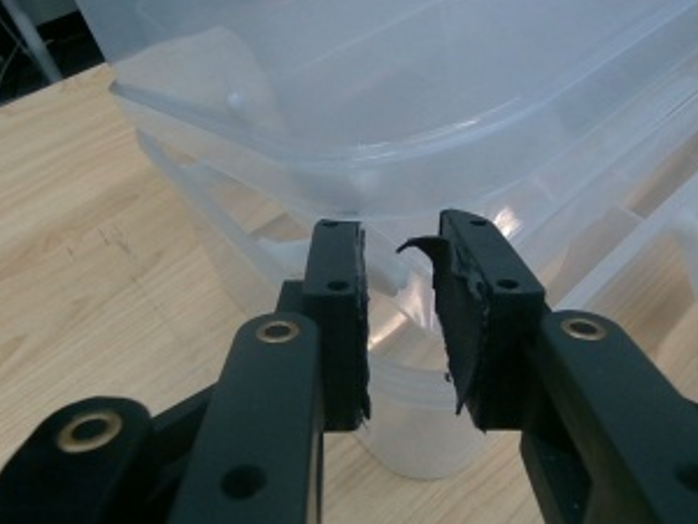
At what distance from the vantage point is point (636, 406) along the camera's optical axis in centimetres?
6.0

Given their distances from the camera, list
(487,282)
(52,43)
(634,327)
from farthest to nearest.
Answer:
(52,43) > (634,327) > (487,282)

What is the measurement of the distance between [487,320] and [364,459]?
16.1 cm

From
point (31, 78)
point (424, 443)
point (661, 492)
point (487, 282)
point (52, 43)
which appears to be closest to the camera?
point (661, 492)

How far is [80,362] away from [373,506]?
16.5 cm

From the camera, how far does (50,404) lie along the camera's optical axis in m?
0.248

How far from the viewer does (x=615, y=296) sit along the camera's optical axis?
0.260m

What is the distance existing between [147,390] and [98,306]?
2.55 inches

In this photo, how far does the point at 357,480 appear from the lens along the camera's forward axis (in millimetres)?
216

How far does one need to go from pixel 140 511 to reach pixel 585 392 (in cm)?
5.6

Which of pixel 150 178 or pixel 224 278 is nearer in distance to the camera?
pixel 224 278

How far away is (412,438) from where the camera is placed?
0.202 metres

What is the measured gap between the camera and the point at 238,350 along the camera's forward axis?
0.242ft

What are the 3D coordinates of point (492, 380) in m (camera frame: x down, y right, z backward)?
(0.020, 0.025, -0.086)

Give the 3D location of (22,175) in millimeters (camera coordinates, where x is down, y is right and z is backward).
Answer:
(-61, -230, -359)

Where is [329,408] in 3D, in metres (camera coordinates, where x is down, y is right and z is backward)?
(0.026, -0.003, -0.088)

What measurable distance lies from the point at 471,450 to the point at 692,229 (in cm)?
12.2

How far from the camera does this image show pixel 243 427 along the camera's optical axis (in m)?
0.060

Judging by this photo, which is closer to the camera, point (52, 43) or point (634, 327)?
point (634, 327)

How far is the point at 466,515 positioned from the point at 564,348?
16.2 centimetres

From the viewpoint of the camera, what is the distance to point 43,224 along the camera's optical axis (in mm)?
327

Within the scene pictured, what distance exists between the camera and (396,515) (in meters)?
0.207

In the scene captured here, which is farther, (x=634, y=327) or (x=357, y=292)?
(x=634, y=327)
